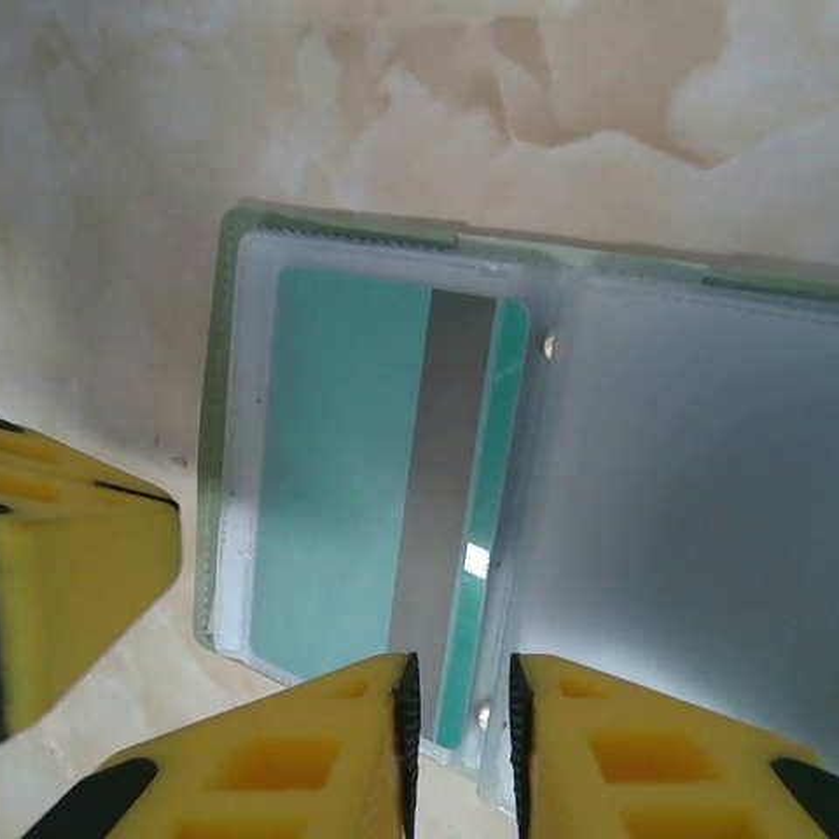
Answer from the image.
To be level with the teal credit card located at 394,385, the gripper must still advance 0.050 meters.
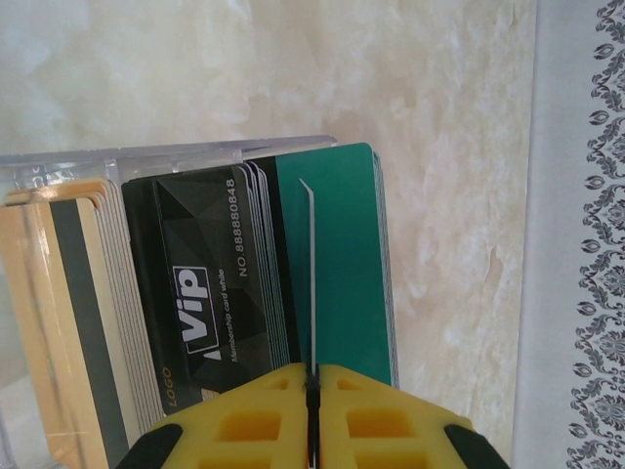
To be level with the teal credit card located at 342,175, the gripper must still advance 0.046 meters.
